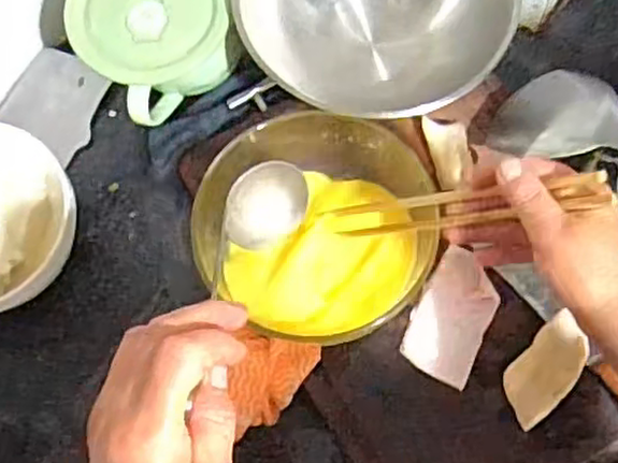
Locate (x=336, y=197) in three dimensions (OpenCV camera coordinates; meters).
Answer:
(0.023, -0.027, 0.586)

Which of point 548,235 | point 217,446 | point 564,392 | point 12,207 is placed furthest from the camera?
point 12,207

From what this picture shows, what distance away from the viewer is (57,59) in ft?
2.304

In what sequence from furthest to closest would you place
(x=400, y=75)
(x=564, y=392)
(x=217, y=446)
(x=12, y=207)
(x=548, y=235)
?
(x=400, y=75) > (x=12, y=207) > (x=564, y=392) > (x=548, y=235) > (x=217, y=446)

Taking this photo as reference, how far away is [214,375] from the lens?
1.142 feet

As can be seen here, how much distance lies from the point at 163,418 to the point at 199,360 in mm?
29

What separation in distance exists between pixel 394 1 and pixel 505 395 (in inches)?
14.18

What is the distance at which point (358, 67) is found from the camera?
2.211ft

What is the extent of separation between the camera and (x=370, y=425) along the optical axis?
1.857ft

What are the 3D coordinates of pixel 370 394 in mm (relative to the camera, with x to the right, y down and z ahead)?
(48, 129, 570)

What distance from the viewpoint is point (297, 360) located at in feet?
1.850

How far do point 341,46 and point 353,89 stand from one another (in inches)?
1.53

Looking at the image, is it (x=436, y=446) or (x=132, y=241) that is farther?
(x=132, y=241)

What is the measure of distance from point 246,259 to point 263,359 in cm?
7.9

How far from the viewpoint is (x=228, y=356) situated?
344 mm

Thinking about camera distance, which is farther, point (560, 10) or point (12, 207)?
point (560, 10)

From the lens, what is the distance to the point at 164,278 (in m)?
0.637

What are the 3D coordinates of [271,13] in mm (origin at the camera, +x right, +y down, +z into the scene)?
(-29, -174, 609)

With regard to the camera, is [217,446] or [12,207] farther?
[12,207]

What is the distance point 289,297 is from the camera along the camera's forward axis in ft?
1.770

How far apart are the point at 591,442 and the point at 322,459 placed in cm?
20.5

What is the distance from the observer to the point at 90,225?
654 millimetres

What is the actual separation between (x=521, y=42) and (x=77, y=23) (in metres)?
0.399
